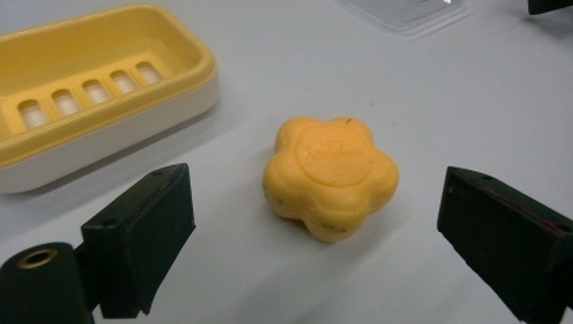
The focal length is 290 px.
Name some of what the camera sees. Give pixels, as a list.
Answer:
- soap dish (102, 81)

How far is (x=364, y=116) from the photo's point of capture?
0.827ft

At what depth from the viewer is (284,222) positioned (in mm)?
194

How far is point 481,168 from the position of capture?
231mm
